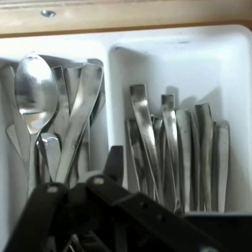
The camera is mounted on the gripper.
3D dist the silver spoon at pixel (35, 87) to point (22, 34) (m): 0.047
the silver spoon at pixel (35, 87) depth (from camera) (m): 0.242
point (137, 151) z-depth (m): 0.250
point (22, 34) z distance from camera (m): 0.228
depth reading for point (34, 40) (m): 0.226
